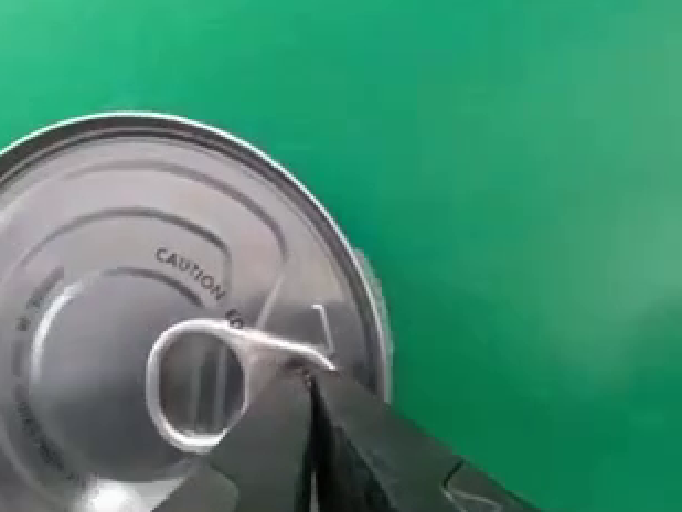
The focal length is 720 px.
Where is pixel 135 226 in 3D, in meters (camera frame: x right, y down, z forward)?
(-0.032, -0.005, 0.109)

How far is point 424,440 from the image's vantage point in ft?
0.266

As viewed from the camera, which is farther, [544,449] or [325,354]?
[544,449]

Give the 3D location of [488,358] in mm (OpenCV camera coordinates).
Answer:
(26, 19, 134)

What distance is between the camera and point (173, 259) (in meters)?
0.109

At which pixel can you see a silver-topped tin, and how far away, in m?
(131,349), 0.110 m

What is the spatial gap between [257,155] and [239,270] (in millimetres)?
17

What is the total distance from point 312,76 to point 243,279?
0.050m

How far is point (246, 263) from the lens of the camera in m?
0.108

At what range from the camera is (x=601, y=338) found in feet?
0.430

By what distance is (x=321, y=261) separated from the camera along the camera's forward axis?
0.107 meters

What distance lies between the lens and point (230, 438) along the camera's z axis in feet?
0.259

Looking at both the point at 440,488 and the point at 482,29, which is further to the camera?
the point at 482,29

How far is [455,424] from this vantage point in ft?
0.442

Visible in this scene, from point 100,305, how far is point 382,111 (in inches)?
2.49

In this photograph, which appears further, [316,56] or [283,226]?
[316,56]

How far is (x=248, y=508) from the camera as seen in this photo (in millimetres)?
63

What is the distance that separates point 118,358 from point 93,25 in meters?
0.076
